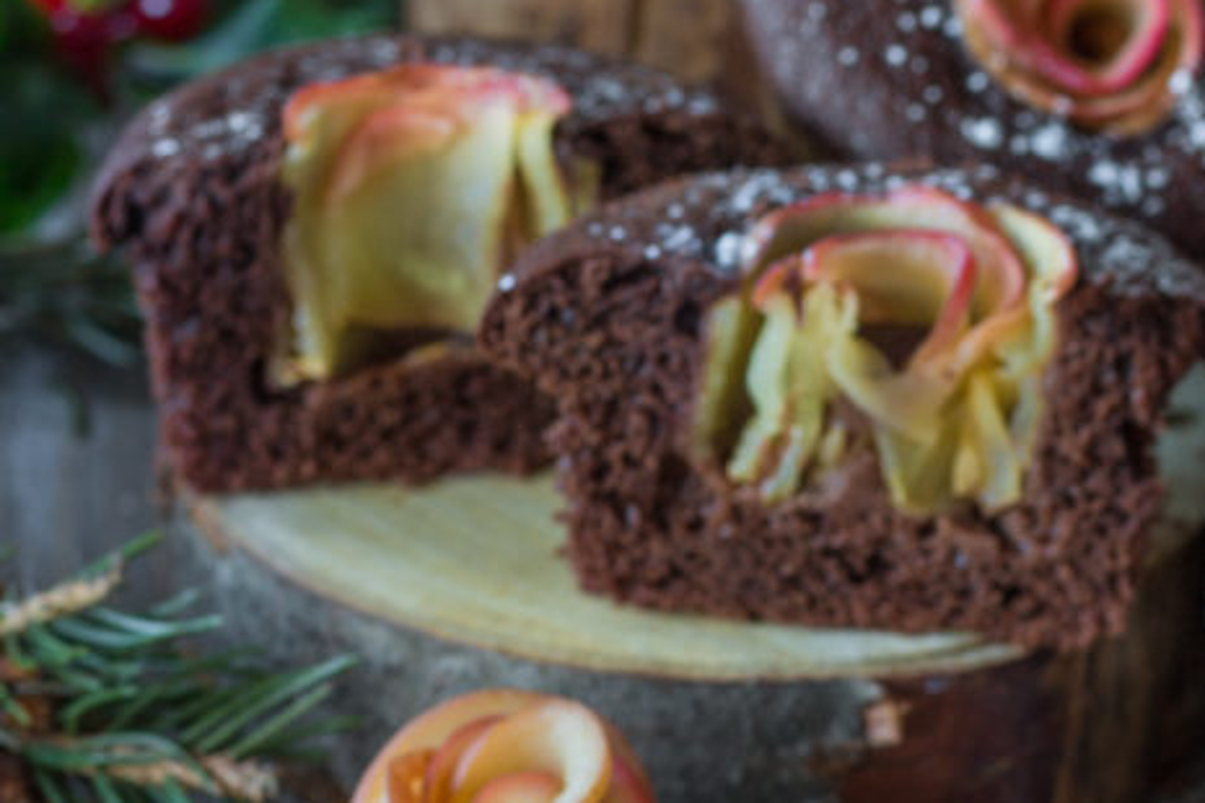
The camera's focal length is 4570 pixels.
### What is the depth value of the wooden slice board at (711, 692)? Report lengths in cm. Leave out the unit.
48.5

